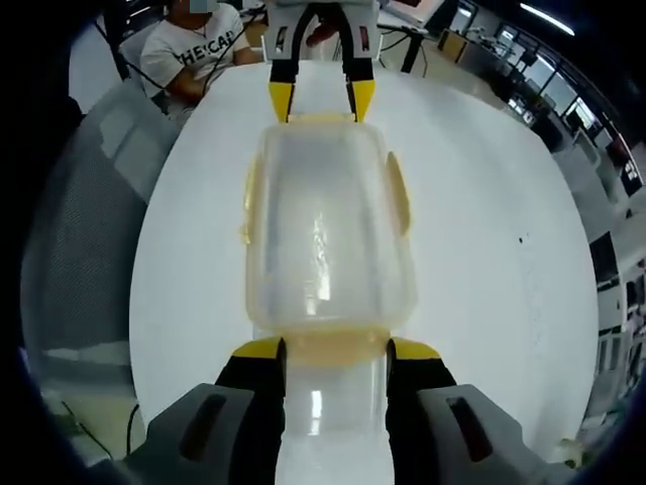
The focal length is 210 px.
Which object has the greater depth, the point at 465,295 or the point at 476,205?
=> the point at 476,205
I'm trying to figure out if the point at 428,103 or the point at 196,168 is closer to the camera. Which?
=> the point at 196,168
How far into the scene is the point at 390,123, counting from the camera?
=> 30.7 cm
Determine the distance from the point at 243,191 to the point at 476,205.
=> 32.7 cm
